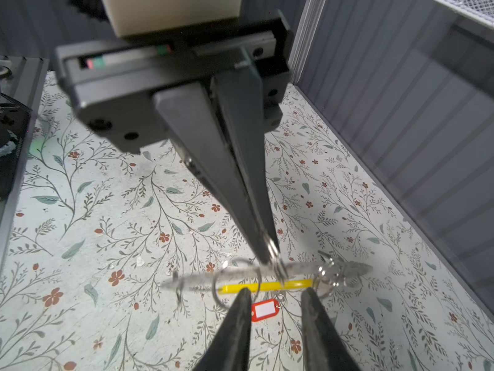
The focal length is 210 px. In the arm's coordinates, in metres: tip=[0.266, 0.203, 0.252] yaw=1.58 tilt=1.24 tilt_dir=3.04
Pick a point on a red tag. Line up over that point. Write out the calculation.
Red tag: at (265, 309)
Spot straight below the gripper: (218, 358)
Error right in the picture ≈ 0.058 m
Error up in the picture ≈ 0.053 m
Picture right, in the arm's axes = (cos(yaw), sin(yaw)) = (cos(1.58), sin(1.58)) = (-0.009, 1.000)
Picture up, in the arm's axes = (-sin(yaw), cos(yaw)) = (-1.000, -0.009)
Move = error right × picture right + error up × picture up = 0.058 × (-0.009, 1.000) + 0.053 × (-1.000, -0.009) = (-0.054, 0.058) m
Goal = tip + move = (0.266, 0.203) + (-0.054, 0.058) = (0.212, 0.261) m
Length of the move = √((-0.054)² + 0.058²) = 0.079 m
Lined up to begin with (within 0.02 m)? 0.079 ≥ 0.02, so no
